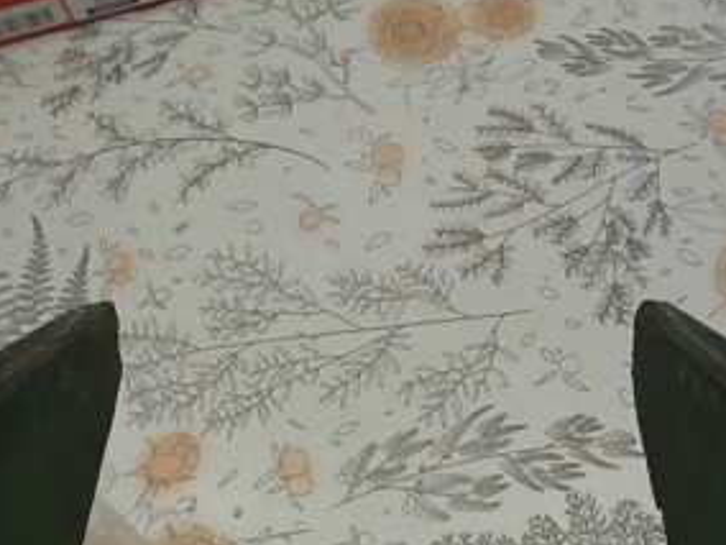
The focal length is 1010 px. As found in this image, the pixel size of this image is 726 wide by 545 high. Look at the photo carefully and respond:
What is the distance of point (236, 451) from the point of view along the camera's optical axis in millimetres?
368

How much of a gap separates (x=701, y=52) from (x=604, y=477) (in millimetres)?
190

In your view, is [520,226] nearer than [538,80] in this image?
Yes

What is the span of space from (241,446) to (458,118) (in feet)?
0.525

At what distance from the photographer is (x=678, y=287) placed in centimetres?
38.1

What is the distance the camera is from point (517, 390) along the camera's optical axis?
370 mm

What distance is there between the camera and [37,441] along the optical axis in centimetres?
11.6

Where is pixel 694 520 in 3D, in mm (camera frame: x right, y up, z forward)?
(39, -29, 120)

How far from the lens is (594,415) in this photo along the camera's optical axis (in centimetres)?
36.4

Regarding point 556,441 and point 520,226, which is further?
point 520,226

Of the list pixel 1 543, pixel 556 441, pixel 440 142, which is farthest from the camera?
pixel 440 142

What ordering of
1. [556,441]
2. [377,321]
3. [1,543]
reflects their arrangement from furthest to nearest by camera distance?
1. [377,321]
2. [556,441]
3. [1,543]

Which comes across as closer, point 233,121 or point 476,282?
point 476,282

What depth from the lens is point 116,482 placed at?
36.6cm

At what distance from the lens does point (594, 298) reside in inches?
15.05

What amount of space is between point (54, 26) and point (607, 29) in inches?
9.71

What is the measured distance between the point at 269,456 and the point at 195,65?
178 millimetres

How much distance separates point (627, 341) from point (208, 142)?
7.41 inches

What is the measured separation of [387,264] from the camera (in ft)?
1.292

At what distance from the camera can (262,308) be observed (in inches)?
15.34

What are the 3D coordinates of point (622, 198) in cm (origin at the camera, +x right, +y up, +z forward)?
(10.3, 3.0, 39.8)

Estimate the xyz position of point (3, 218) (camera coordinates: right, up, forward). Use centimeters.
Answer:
(-14.7, 2.2, 41.4)

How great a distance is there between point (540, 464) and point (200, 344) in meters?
0.133
